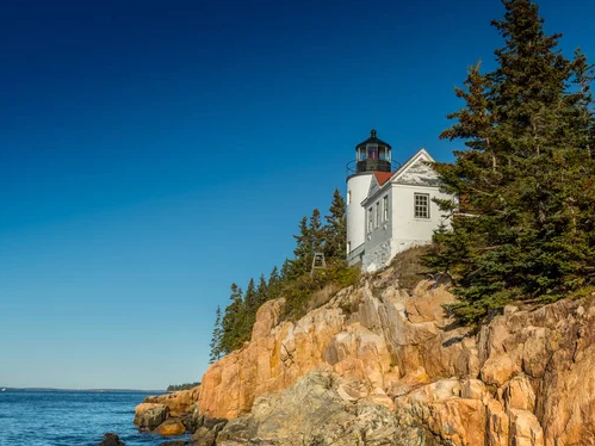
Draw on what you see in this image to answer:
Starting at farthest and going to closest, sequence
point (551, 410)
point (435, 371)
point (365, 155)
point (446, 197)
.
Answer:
point (365, 155)
point (446, 197)
point (435, 371)
point (551, 410)

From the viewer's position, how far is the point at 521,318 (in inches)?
659

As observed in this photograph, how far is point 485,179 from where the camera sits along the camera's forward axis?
22220 mm

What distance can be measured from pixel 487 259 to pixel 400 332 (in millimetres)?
4807

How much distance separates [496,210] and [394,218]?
10.6 m

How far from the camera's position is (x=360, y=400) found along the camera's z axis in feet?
64.8

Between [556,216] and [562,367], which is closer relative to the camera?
[562,367]

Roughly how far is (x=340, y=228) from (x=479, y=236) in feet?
101

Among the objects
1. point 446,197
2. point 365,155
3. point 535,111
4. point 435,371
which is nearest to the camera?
point 435,371

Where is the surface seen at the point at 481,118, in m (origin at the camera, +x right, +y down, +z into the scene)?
(7.47, -4.24, 23.07)

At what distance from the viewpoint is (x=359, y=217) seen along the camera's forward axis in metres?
37.3

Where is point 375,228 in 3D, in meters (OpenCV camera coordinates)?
(4.59, 0.32, 33.74)

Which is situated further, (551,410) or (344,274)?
(344,274)

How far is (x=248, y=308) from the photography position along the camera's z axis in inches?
2383

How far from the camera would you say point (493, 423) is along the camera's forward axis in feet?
49.2

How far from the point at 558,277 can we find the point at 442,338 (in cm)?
465

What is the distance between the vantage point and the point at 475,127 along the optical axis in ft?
77.4

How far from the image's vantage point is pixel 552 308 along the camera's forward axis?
1617 cm

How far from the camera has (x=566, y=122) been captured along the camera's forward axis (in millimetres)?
23207

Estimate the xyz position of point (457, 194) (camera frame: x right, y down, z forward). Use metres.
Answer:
(6.51, -1.14, 23.14)

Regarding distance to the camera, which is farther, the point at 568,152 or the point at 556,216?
the point at 568,152

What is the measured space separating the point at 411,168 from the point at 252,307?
32.2 meters

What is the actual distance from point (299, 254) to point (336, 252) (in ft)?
11.7
